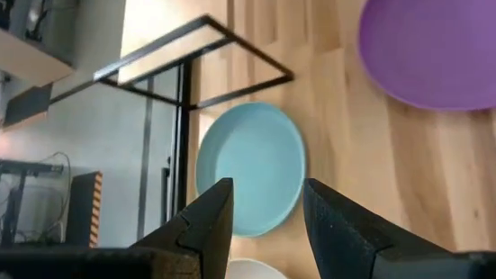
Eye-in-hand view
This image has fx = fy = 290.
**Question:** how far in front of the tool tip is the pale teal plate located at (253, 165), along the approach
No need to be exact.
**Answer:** 0.28 meters

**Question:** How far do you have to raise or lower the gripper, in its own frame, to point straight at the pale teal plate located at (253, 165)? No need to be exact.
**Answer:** 0.12 meters down

